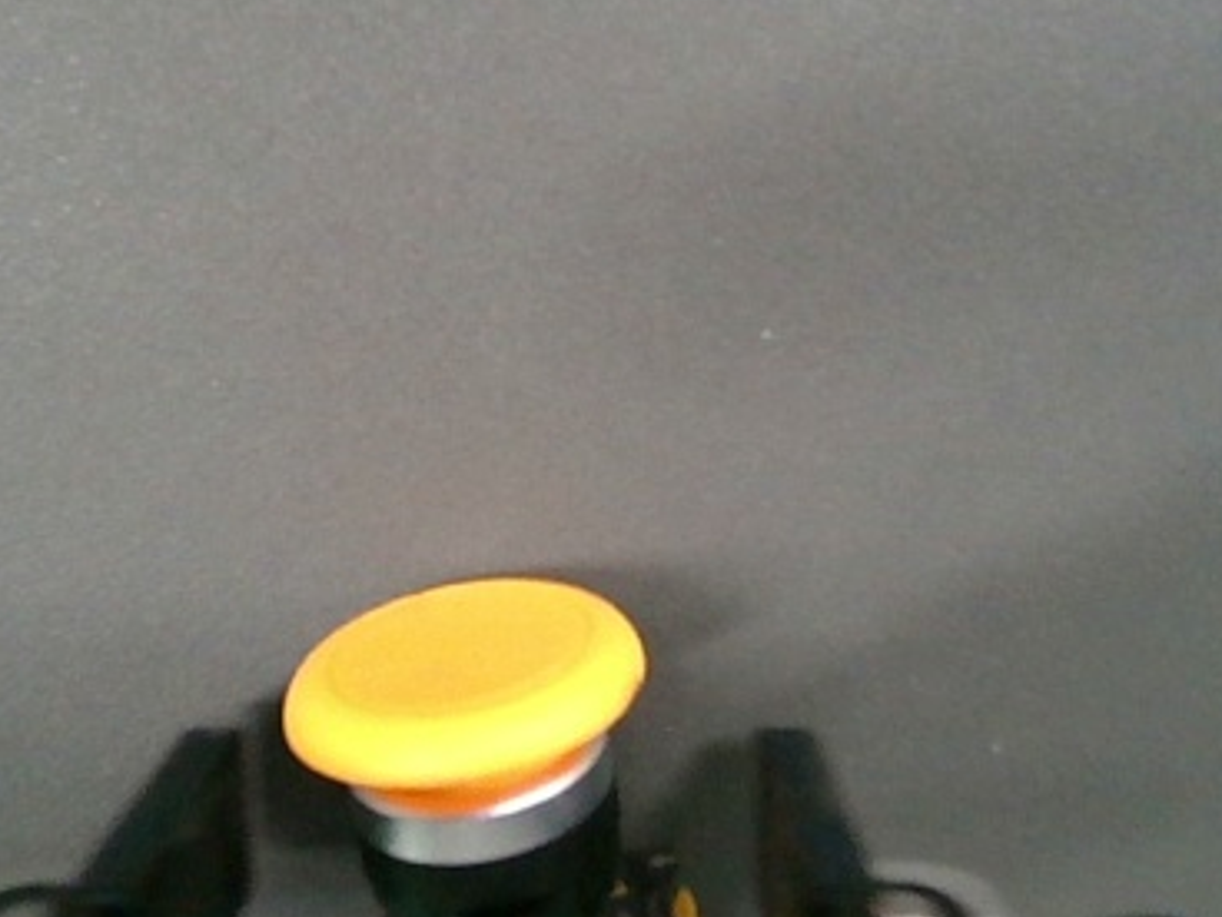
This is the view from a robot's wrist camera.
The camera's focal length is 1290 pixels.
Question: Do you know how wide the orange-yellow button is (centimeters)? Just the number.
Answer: 3.8

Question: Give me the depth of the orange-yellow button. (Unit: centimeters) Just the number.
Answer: 13.3

